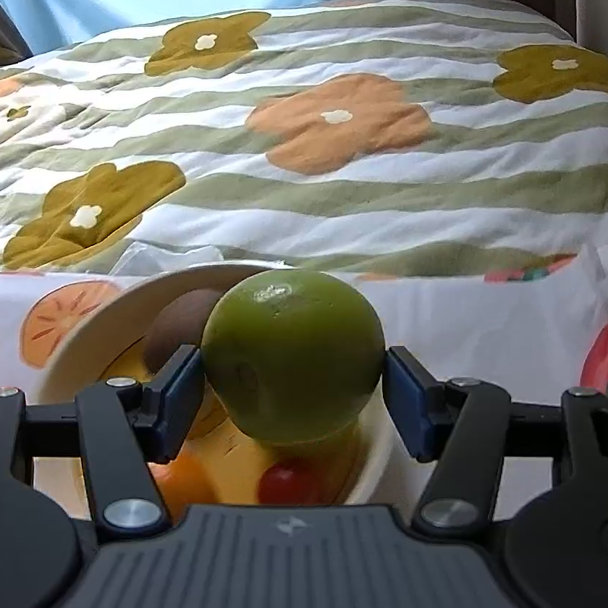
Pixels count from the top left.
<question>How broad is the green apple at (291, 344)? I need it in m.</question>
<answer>~0.045 m</answer>
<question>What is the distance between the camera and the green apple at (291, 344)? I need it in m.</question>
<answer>~0.127 m</answer>
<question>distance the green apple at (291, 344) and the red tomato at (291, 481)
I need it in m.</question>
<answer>~0.132 m</answer>
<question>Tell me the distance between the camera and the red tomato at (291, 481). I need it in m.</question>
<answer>~0.227 m</answer>
